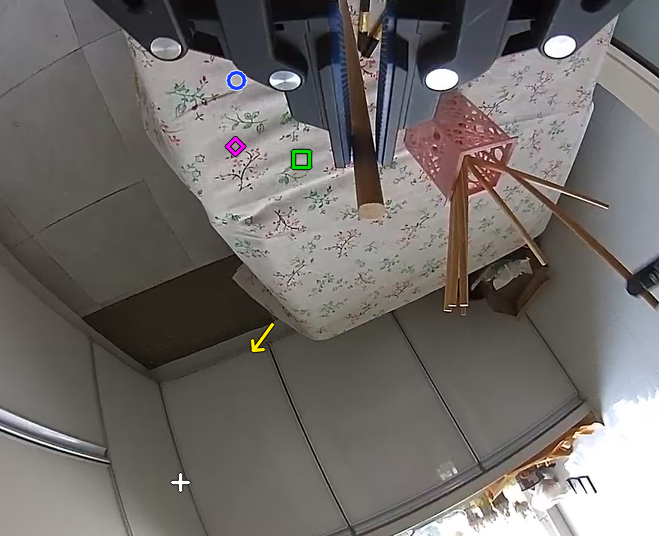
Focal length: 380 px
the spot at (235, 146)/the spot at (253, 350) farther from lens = The spot at (253, 350)
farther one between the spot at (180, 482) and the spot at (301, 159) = The spot at (180, 482)
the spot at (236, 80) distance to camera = 11 inches
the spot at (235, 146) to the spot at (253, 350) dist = 36 inches
